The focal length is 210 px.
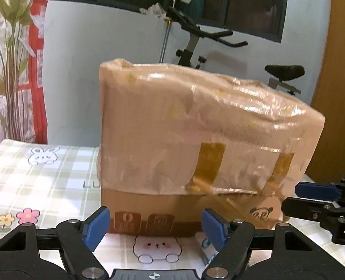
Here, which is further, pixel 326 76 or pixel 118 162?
pixel 326 76

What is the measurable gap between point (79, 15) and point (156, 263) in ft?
3.995

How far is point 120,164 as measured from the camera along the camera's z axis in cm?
22.0

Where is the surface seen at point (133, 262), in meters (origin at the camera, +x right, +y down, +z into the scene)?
(-0.050, 0.159, 0.239)

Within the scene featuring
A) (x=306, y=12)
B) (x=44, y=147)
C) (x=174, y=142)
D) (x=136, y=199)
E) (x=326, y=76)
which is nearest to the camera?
(x=174, y=142)

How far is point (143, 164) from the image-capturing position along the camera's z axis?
0.735 ft

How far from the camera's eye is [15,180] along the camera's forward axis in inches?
12.55

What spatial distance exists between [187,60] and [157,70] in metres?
1.232

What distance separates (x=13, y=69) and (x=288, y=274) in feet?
2.288

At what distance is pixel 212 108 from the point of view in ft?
0.669

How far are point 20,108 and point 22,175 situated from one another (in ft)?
1.090

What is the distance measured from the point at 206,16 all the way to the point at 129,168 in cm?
178.5

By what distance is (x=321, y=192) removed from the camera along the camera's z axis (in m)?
0.191

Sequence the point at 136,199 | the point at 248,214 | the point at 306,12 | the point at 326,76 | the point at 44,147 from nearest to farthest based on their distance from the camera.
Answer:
the point at 136,199
the point at 248,214
the point at 44,147
the point at 326,76
the point at 306,12

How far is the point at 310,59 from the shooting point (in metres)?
1.095

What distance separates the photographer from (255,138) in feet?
0.750

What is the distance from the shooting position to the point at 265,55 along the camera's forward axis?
1271 millimetres

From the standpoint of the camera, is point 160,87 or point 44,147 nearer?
point 160,87

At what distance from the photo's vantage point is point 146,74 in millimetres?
187

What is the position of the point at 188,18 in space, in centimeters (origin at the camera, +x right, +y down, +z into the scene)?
(12.3, -83.8, 127.5)

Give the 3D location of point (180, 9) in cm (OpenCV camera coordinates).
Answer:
(8.8, -113.7, 157.7)

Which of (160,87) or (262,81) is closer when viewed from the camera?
(160,87)

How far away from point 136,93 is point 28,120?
2.025 ft
